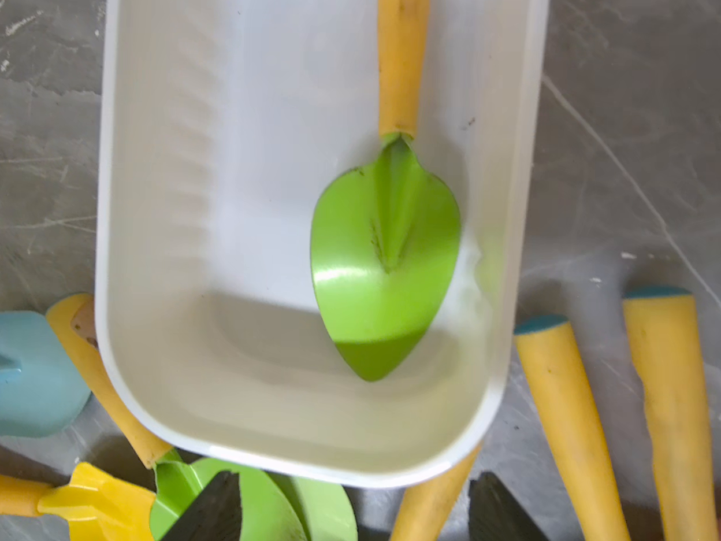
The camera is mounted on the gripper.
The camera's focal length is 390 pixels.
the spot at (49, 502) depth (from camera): 23.3 cm
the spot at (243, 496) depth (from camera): 20.4 cm
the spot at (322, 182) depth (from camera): 20.7 cm
